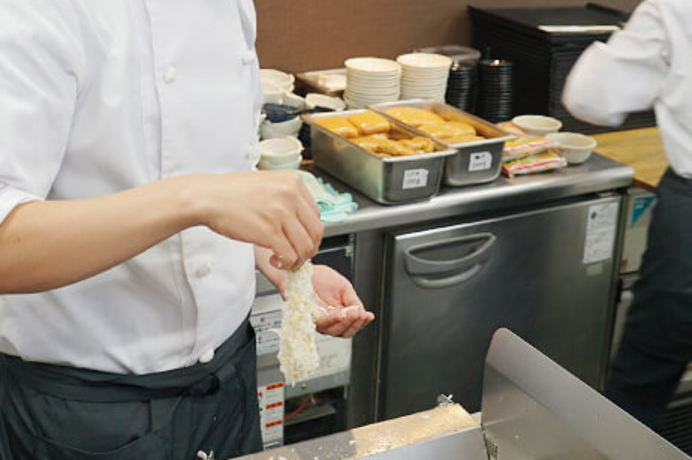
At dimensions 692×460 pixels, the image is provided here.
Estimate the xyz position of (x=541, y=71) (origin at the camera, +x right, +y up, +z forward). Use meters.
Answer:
(0.61, 0.50, 3.15)

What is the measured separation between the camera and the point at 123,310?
1388mm

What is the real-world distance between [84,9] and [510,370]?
2.43ft

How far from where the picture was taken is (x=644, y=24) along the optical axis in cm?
252

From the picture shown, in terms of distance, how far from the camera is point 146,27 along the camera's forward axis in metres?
1.30

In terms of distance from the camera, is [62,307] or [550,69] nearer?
[62,307]

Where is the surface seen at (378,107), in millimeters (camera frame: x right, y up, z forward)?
(92, 351, 2868)

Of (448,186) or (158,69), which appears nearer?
(158,69)

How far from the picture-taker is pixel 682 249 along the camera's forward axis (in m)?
2.53

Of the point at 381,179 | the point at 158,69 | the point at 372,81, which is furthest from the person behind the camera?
the point at 372,81

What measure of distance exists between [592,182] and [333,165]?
0.73 m

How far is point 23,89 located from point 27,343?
421 mm

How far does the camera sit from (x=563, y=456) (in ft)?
4.43

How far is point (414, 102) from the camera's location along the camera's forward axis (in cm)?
293

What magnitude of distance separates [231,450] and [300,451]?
266 millimetres

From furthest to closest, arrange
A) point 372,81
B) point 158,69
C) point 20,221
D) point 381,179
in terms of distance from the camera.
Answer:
point 372,81
point 381,179
point 158,69
point 20,221

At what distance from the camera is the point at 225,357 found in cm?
153

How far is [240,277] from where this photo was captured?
1.49 m

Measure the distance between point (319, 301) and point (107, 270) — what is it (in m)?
0.38

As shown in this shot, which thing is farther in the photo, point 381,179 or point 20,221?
point 381,179

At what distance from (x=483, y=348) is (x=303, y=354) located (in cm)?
146

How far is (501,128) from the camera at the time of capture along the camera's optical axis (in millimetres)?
2895

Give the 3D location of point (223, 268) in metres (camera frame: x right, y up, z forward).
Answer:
(-0.18, -0.06, 1.45)
